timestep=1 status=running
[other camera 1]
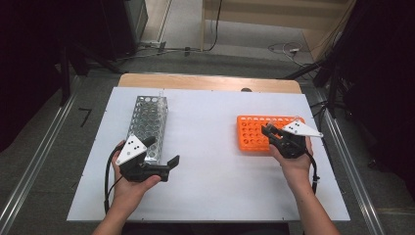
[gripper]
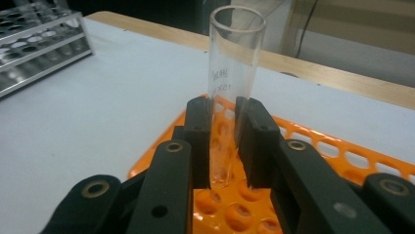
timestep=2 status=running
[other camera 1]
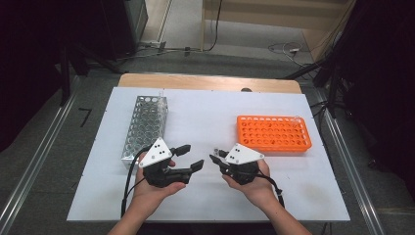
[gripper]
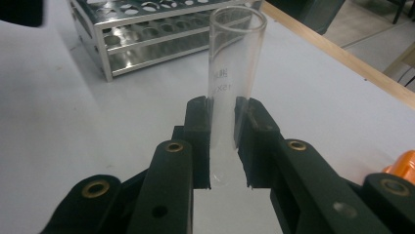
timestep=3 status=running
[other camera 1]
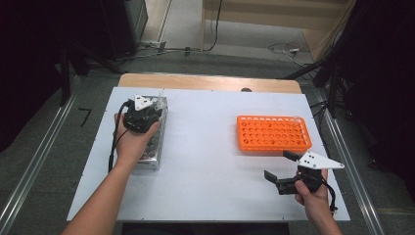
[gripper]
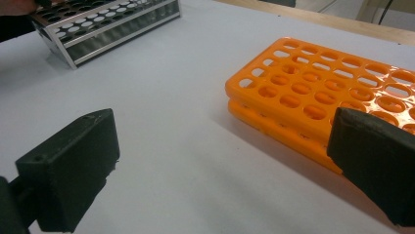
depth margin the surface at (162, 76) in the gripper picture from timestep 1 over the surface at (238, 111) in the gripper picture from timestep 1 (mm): 258
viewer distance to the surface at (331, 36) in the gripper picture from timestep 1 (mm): 1278
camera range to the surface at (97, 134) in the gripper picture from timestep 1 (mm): 251
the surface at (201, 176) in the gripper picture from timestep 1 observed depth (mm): 83
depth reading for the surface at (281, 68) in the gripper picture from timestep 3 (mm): 222
